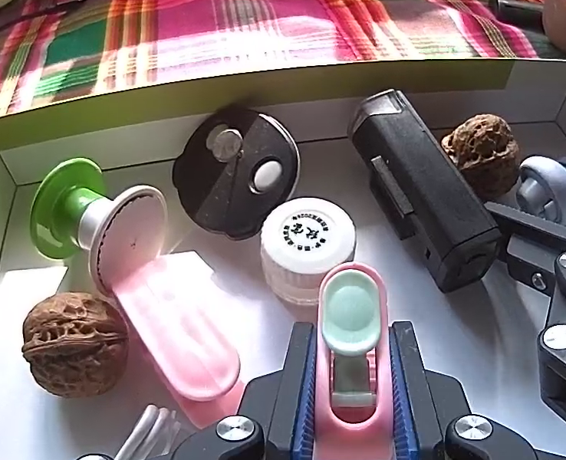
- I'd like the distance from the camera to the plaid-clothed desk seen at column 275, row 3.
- Approximately 9.7 inches.
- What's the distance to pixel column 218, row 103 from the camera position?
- Roughly 6.1 inches from the viewpoint.
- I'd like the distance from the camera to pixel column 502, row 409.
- I'd estimate 4.5 inches.
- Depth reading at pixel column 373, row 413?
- Maybe 3.9 inches.
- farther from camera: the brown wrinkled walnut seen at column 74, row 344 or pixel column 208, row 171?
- Pixel column 208, row 171, it's more distant.
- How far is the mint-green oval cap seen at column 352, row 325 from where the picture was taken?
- I'd estimate 4.3 inches.
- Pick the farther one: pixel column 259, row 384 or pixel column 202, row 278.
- That would be pixel column 202, row 278.
